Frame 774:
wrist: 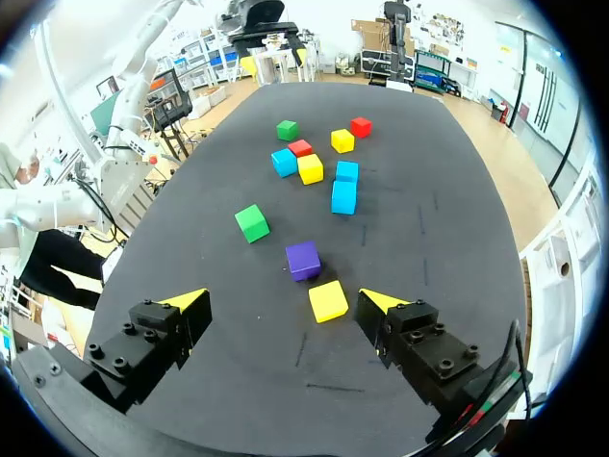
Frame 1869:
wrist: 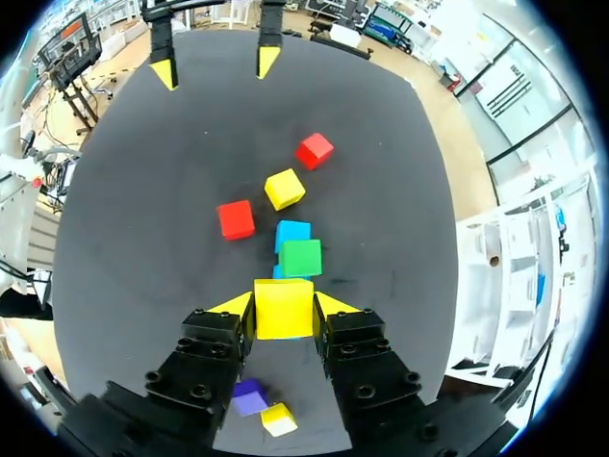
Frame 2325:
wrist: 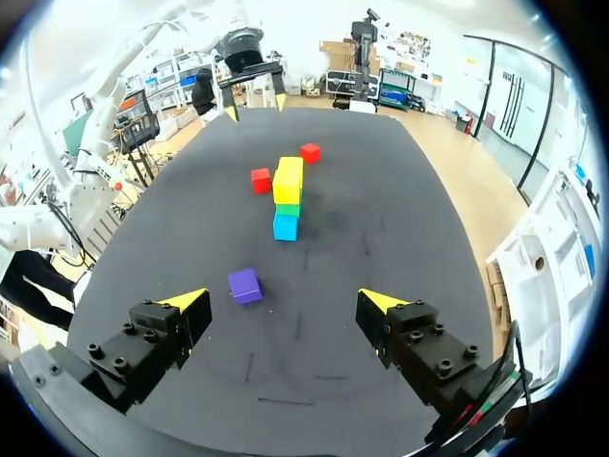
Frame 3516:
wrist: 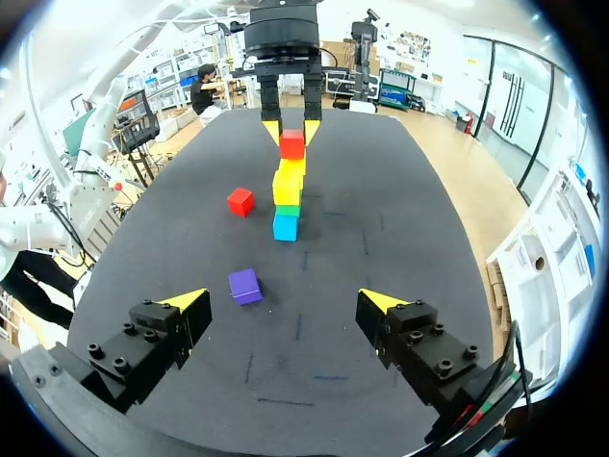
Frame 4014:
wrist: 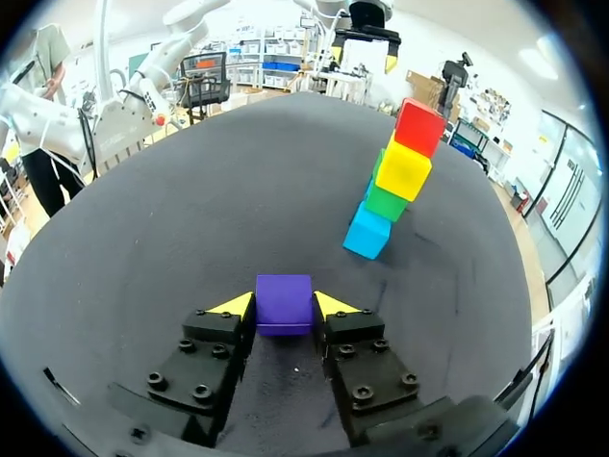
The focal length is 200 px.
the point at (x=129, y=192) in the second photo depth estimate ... 176 millimeters
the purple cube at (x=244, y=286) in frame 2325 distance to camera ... 207 millimeters
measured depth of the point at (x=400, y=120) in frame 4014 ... 108 millimeters
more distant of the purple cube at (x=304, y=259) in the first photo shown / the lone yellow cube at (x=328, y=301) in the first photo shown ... the purple cube
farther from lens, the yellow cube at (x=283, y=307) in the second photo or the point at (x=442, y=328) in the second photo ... the point at (x=442, y=328) in the second photo
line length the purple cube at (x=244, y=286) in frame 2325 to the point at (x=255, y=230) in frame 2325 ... 105 millimeters
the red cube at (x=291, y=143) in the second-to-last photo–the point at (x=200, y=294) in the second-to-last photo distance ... 207 millimeters
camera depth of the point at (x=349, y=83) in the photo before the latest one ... 2751 millimeters
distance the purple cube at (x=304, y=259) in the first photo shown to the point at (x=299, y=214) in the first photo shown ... 86 millimeters
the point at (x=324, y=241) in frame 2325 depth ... 281 millimeters
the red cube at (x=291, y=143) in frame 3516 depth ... 238 millimeters
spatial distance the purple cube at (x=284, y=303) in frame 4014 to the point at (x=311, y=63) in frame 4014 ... 2758 millimeters
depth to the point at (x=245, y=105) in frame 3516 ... 2898 millimeters
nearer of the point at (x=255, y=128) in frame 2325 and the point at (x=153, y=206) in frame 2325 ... the point at (x=153, y=206) in frame 2325
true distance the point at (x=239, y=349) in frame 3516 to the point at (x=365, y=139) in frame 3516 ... 527 millimeters
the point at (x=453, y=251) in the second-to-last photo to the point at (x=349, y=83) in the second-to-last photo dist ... 3566 millimeters
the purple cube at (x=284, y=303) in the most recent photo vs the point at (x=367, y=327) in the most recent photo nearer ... the point at (x=367, y=327) in the most recent photo
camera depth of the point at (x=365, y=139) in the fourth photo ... 486 millimeters
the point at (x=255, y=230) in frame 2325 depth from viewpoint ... 294 millimeters
